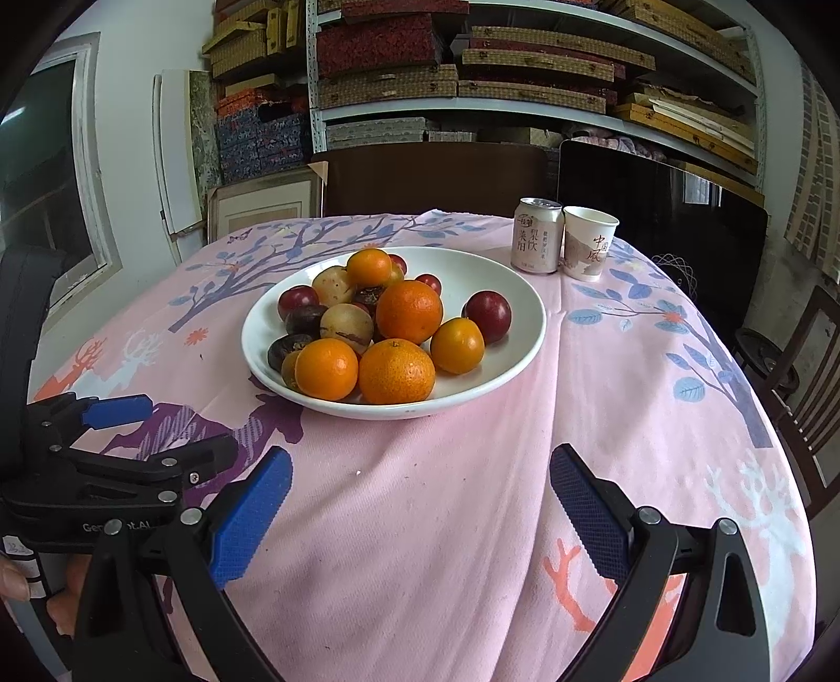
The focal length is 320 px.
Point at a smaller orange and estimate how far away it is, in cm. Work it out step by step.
Location: (456, 347)
Edges: (446, 322), (467, 372)
Apparent size = √((467 - 446)² + (372 - 322)²) = 54 px
True size ≈ 3.7 cm
Distance = focal length · true size / apparent size = 320 · 3.7 / 54 = 21.9 cm
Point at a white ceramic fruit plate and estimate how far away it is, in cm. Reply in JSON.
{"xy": [462, 273], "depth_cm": 34.3}
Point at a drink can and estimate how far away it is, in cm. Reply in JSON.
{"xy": [538, 219], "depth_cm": 34.0}
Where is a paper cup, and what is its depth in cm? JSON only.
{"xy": [590, 231], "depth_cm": 31.9}
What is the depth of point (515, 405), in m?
0.22
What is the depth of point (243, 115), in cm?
101.6
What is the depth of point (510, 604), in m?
0.11
